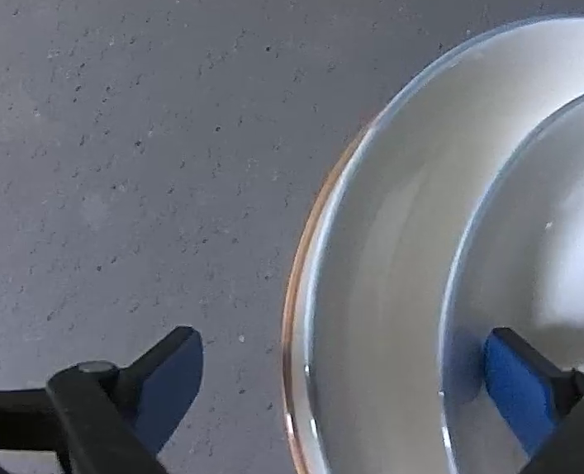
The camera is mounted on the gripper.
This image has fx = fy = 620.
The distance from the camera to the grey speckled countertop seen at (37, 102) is 0.200m.
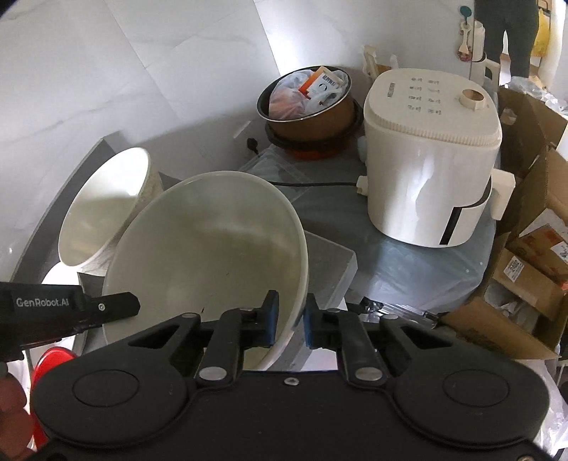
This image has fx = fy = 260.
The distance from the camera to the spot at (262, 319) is 0.097m.
